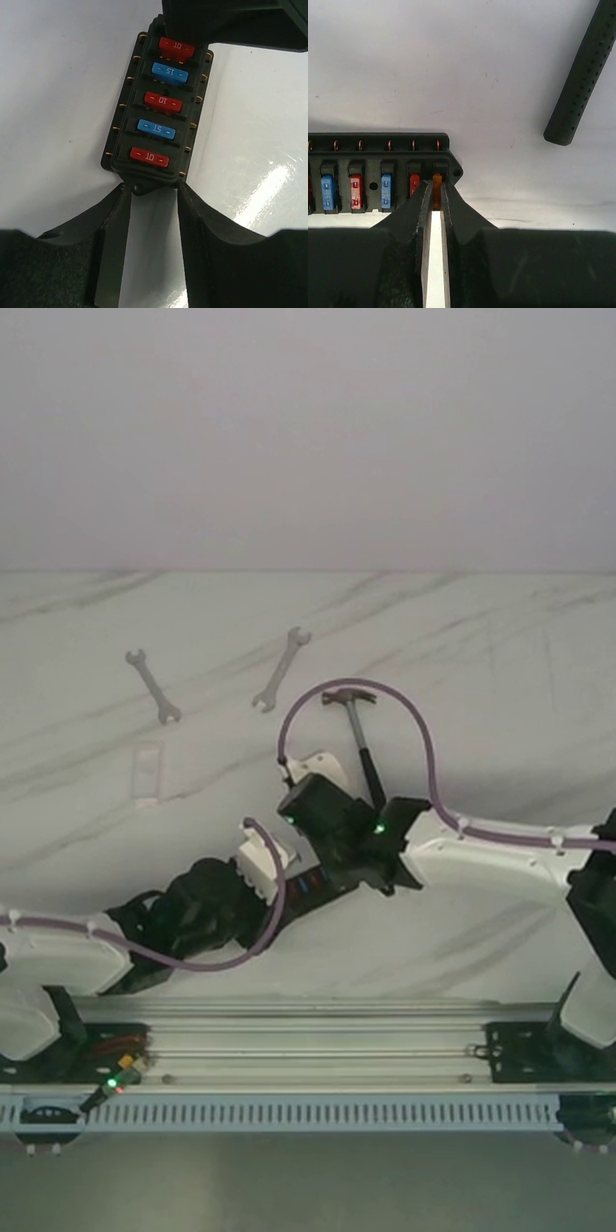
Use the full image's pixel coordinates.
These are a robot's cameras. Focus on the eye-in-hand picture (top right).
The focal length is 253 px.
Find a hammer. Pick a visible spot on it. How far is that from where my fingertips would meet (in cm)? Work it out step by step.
Where the fingertips would meet: pixel (431, 186), depth ≈ 14.9 cm
Hammer: pixel (583, 77), depth ≈ 15.6 cm
Ahead = object depth - fingertip depth = 15.6 - 14.9 = 0.7 cm
Right of the fingertips ≈ 9.5 cm
Down from the fingertips ≈ -6.7 cm
Total distance = √(ahead² + right² + down²) = √(0.7² + 9.5² + (-6.7)²) = 11.6 cm
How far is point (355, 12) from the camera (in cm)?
14.4
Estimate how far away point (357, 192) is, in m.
0.155
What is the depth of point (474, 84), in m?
0.164
